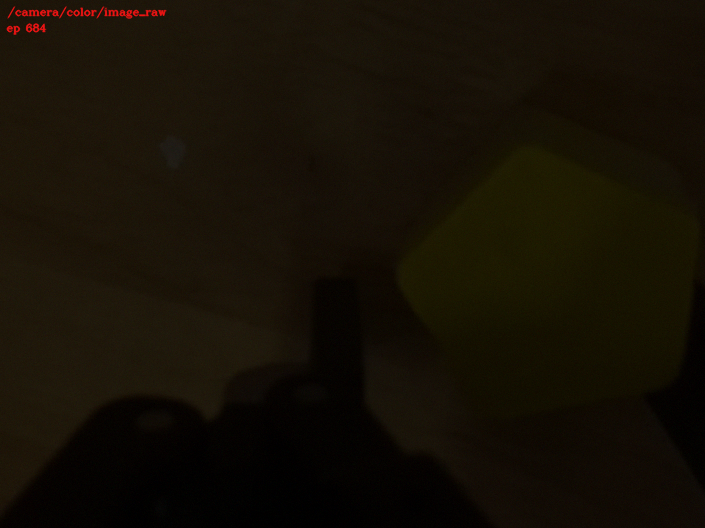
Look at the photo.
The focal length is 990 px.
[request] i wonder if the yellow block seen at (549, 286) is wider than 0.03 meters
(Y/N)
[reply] Y
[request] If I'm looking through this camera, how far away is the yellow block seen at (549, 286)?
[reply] 0.141 meters
